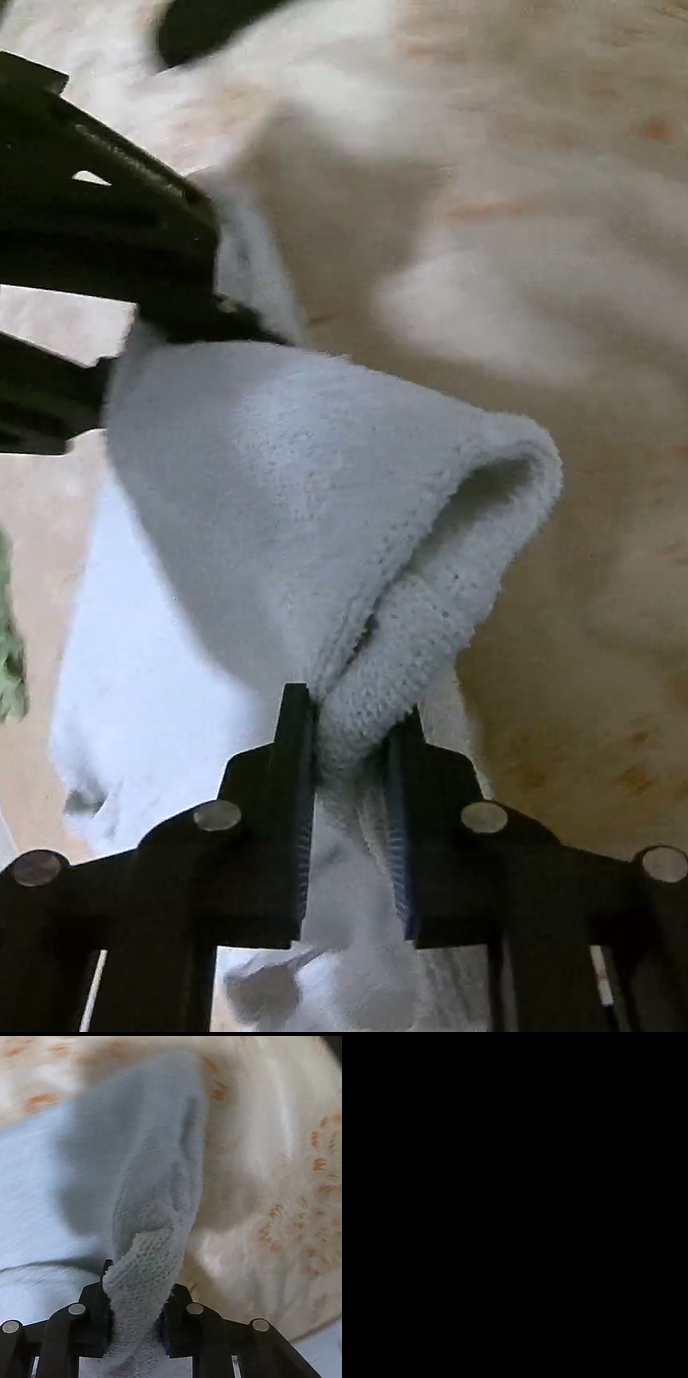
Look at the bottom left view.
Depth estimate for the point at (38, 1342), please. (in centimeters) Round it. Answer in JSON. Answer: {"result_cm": 6}
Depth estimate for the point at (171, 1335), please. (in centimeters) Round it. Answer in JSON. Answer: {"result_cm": 7}
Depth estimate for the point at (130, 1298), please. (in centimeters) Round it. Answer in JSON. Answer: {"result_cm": 8}
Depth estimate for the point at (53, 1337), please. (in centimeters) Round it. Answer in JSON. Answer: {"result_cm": 6}
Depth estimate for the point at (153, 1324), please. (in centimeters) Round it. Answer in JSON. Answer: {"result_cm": 8}
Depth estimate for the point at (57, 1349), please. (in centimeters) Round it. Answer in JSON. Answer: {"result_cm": 5}
